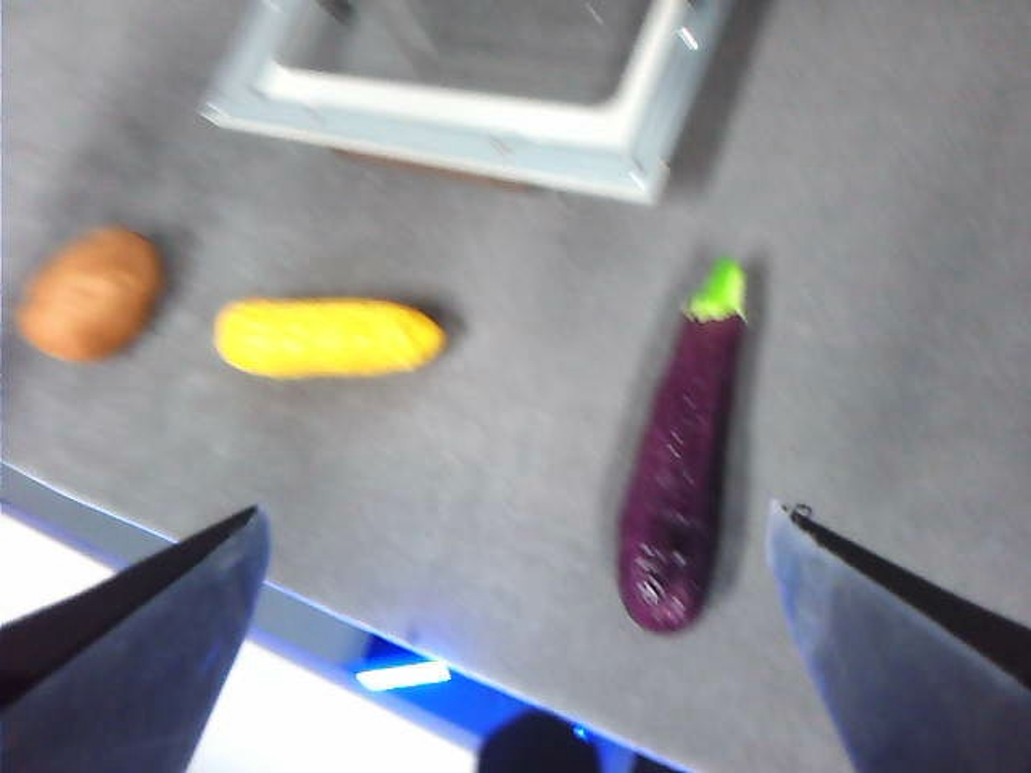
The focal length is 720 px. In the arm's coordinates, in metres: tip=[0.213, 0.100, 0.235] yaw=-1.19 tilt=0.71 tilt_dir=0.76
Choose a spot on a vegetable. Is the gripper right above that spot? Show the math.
Vegetable: pixel (670, 511)
Spot straight below the gripper: (659, 563)
Offset right in the picture: about 0.006 m
Offset up in the picture: about 0.022 m
Picture right, in the arm's axes = (cos(yaw), sin(yaw)) = (cos(-1.19), sin(-1.19)) = (0.372, -0.928)
Picture up, in the arm's axes = (-sin(yaw), cos(yaw)) = (0.928, 0.372)
Move = offset right * picture right + offset up * picture up = 0.006 * (0.372, -0.928) + 0.022 * (0.928, 0.372) = (0.023, 0.003) m
Target = tip + move = (0.213, 0.100) + (0.023, 0.003) = (0.236, 0.103) m
Distance to move = sqrt(0.023^2 + 0.003^2) = 0.023 m
Lined up (within 0.02 m)? 0.023 >= 0.02, so no
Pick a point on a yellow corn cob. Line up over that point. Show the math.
Yellow corn cob: pixel (266, 337)
Spot straight below the gripper: (659, 563)
Offset right in the picture: about -0.206 m
Offset up in the picture: about 0.120 m
Picture right, in the arm's axes = (cos(yaw), sin(yaw)) = (cos(-1.19), sin(-1.19)) = (0.372, -0.928)
Picture up, in the arm's axes = (-sin(yaw), cos(yaw)) = (0.928, 0.372)
Move = offset right * picture right + offset up * picture up = -0.206 * (0.372, -0.928) + 0.120 * (0.928, 0.372) = (0.035, 0.236) m
Target = tip + move = (0.213, 0.100) + (0.035, 0.236) = (0.248, 0.336) m
Distance to move = sqrt(0.035^2 + 0.236^2) = 0.239 m
Already lined up (within 0.02 m)? 0.239 >= 0.02, so no
